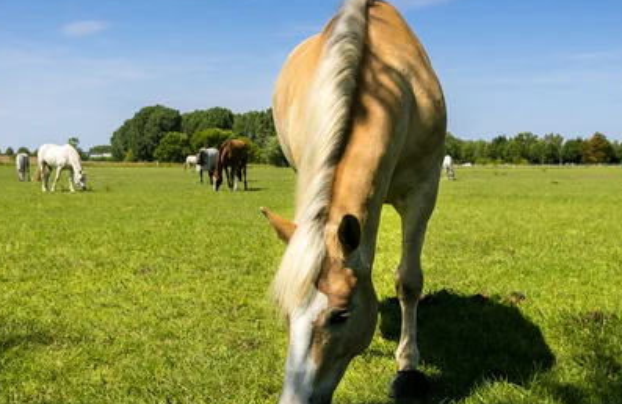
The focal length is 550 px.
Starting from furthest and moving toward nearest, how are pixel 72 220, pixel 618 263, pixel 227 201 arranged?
pixel 227 201, pixel 72 220, pixel 618 263

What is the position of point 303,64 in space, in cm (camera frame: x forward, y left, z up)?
(469, 7, 116)

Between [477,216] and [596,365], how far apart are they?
10649 millimetres

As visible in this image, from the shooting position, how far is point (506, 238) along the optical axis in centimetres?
1049

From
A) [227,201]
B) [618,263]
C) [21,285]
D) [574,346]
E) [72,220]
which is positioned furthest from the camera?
[227,201]

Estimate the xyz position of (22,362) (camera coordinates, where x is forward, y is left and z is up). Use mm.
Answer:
(3863, 2105, -1172)

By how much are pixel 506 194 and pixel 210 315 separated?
1962cm

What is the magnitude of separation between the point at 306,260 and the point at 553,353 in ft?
8.57

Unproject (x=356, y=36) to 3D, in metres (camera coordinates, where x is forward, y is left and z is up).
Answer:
(3.50, -0.28, 1.04)

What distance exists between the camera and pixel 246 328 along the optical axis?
4.84m

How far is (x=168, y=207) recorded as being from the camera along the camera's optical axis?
630 inches

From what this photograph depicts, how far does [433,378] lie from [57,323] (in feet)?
10.8

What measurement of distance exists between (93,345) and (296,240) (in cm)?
251

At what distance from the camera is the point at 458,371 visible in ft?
12.8

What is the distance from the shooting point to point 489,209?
1653cm

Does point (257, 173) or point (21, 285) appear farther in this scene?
point (257, 173)

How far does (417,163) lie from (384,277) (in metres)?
3.41

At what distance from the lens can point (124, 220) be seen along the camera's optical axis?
41.9 ft

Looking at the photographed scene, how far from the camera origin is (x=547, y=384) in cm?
361

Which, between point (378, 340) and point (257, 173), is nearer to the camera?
point (378, 340)

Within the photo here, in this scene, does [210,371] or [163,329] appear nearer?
[210,371]

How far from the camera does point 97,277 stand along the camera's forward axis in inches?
263

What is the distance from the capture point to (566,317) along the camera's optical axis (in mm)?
5076
